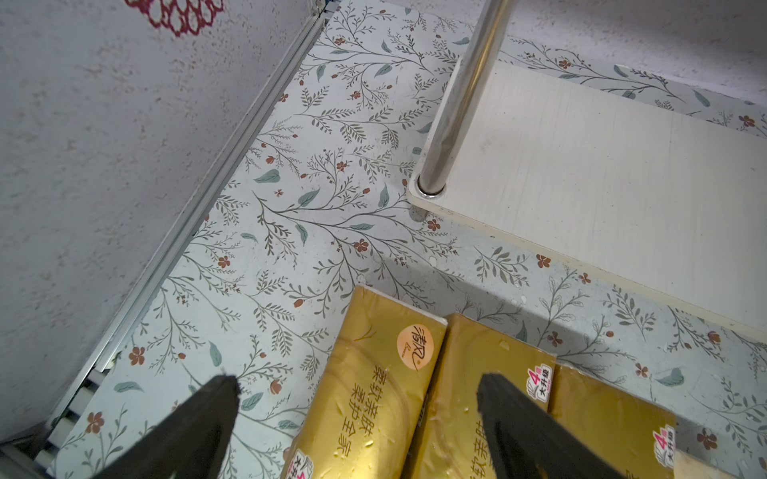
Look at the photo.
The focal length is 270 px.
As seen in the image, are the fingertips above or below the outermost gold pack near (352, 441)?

above

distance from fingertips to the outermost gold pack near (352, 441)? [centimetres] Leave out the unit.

13

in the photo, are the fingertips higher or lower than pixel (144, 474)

higher

